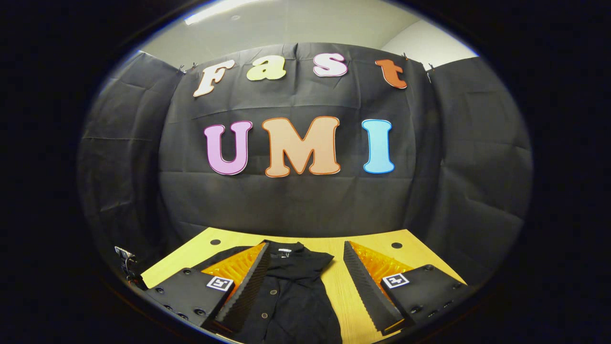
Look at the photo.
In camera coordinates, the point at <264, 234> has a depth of 779 millimeters.
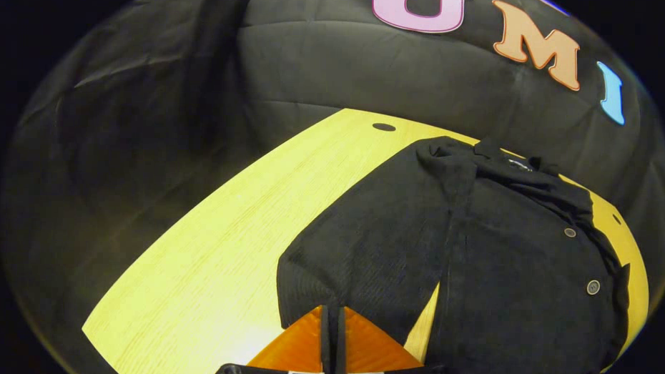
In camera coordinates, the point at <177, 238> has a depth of 167 millimeters.
